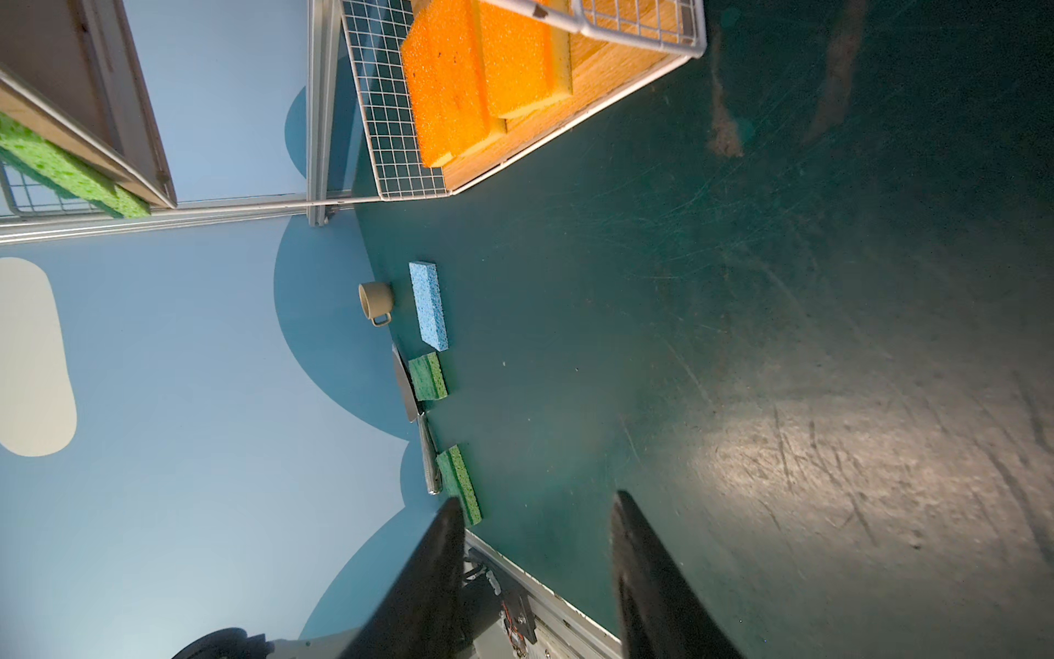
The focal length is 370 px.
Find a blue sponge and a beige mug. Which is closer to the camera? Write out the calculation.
Blue sponge: pixel (422, 271), depth ~ 52.5 cm
Beige mug: pixel (375, 294), depth ~ 72.2 cm
Compare the depths: 52.5 < 72.2
Closer to the camera: blue sponge
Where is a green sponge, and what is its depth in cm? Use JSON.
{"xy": [452, 463], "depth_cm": 61.0}
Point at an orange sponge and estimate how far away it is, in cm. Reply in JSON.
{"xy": [525, 46], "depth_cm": 23.1}
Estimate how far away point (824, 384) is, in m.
0.165
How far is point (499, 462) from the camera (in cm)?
48.3
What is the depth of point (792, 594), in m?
0.199
